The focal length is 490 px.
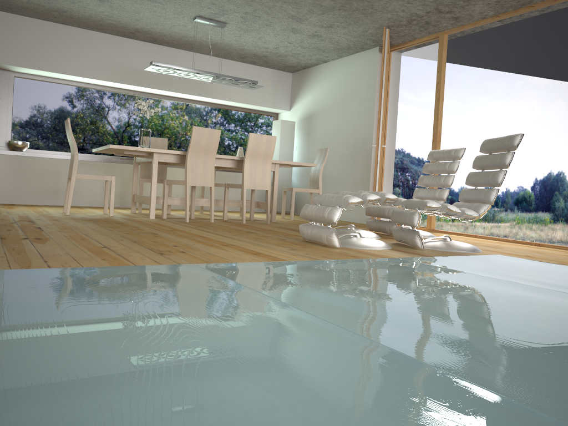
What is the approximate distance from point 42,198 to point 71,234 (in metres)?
3.64

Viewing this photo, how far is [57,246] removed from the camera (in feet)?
9.36

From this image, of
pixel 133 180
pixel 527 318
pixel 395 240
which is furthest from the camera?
pixel 133 180

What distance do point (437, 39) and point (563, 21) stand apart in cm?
174

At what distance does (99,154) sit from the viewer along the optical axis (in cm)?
738

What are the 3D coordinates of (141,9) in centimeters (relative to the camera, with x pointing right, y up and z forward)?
(-170, 225, 586)

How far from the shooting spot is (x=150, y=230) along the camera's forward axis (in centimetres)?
408

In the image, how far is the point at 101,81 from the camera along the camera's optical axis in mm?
6990

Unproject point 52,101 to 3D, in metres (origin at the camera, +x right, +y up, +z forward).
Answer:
(-3.29, 1.38, 7.01)

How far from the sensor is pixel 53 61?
660 centimetres

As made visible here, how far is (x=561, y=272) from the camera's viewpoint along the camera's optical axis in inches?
120

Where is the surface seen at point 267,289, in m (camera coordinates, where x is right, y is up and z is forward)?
(-0.07, -0.37, 1.98)

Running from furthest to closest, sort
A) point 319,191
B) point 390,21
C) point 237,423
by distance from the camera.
point 319,191, point 390,21, point 237,423

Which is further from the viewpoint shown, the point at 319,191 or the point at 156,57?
the point at 156,57

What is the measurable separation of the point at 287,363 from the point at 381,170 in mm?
5815

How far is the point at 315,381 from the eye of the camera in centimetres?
105

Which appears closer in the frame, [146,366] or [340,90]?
[146,366]

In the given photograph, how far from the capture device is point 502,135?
17.3ft

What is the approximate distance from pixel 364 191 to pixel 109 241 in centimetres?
200

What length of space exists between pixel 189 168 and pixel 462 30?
356 cm

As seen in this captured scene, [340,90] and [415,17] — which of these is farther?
[340,90]

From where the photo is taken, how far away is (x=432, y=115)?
21515mm

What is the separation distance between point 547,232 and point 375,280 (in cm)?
328
